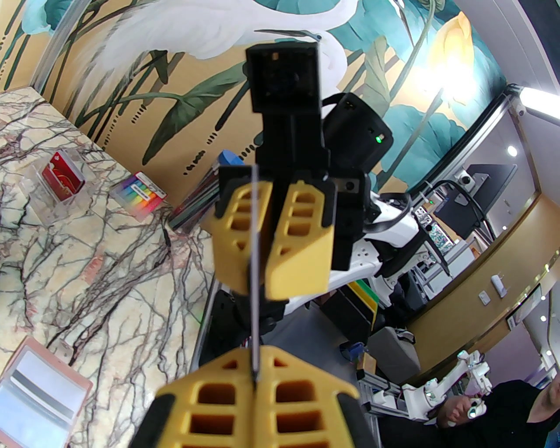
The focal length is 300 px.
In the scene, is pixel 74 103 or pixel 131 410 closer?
pixel 131 410

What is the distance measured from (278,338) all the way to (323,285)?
535 millimetres

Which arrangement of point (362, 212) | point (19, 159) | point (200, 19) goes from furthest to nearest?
point (200, 19) → point (19, 159) → point (362, 212)

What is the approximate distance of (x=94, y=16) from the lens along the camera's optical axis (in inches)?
20.72

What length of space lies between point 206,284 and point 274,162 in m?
0.452

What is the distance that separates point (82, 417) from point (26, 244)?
0.856ft

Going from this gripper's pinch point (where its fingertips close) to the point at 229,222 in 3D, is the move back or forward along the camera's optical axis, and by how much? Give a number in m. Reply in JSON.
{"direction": "forward", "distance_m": 0.042}

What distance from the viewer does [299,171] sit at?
170 millimetres

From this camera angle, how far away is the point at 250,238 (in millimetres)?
123

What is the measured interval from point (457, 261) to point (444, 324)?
220.1 centimetres

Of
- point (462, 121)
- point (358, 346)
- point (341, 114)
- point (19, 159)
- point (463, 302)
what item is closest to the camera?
point (341, 114)

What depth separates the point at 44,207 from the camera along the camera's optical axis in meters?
0.401

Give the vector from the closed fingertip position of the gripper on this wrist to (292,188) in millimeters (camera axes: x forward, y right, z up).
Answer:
(60, 26, 60)

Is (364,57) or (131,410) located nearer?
(131,410)

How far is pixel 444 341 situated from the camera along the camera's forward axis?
2.394 meters

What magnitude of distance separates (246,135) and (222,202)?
1.800ft

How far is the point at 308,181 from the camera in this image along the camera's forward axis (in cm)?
15.8

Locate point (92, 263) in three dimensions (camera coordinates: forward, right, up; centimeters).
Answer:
(41.4, -26.0, -7.7)

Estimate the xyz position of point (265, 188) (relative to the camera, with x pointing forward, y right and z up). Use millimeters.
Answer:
(154, 6, 14)

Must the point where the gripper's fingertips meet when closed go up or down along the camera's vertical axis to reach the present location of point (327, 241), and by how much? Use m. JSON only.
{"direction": "up", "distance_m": 0.034}

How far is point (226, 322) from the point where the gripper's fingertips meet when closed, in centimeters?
42.7

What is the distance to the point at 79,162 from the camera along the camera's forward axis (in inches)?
21.24

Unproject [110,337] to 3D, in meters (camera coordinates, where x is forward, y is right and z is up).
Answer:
(0.348, -0.202, -0.174)

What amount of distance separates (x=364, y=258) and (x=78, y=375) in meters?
0.469

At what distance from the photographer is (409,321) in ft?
9.779

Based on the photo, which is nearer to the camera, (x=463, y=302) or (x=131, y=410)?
(x=131, y=410)

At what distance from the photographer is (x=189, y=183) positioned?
28.50 inches
